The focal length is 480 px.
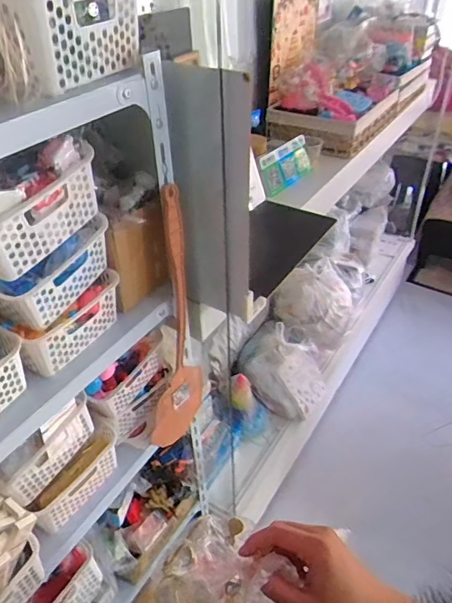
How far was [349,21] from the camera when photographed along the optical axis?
1844 millimetres

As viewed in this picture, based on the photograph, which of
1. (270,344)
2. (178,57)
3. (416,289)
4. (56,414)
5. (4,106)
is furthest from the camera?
(416,289)

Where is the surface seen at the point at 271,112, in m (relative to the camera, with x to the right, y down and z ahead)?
(0.134, -0.556, 1.400)

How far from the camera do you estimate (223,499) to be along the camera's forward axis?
130.0 cm

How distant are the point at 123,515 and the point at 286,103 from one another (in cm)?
115.9

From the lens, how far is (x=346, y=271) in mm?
1774

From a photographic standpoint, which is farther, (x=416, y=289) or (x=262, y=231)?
(x=416, y=289)

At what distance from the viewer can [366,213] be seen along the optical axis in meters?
2.074

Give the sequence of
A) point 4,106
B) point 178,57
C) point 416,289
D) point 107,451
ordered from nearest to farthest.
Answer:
point 4,106 → point 107,451 → point 178,57 → point 416,289

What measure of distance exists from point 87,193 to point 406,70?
1.656 meters

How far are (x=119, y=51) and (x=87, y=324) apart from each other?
357mm

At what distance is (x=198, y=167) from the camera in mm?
687

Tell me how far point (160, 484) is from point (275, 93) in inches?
43.80

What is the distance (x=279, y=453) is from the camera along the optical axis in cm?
149.2

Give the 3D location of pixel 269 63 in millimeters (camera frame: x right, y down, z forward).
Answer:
(126, -681, 1364)

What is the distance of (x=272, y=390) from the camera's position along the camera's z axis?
1.475 meters

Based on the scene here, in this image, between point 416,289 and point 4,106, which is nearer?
point 4,106

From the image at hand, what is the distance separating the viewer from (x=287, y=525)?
46.6 cm

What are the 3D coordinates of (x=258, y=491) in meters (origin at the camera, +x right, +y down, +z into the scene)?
(0.099, 0.573, 1.434)

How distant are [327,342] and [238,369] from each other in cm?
33.8

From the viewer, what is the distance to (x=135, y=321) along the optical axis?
0.762 m

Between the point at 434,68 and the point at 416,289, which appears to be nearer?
the point at 434,68

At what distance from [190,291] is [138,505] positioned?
506 mm
